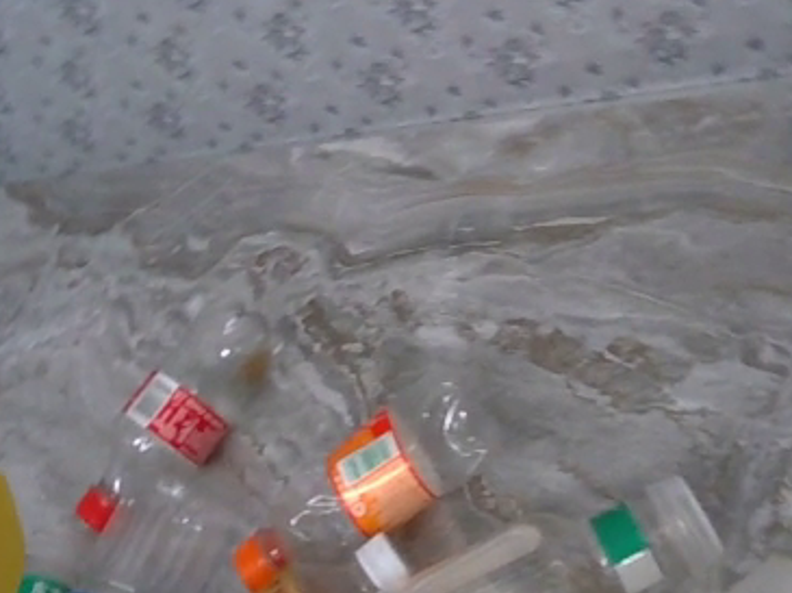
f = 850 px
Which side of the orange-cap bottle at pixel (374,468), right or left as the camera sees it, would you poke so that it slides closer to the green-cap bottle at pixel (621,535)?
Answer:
left
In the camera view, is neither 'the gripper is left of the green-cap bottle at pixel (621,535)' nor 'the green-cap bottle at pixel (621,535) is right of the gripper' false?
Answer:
yes
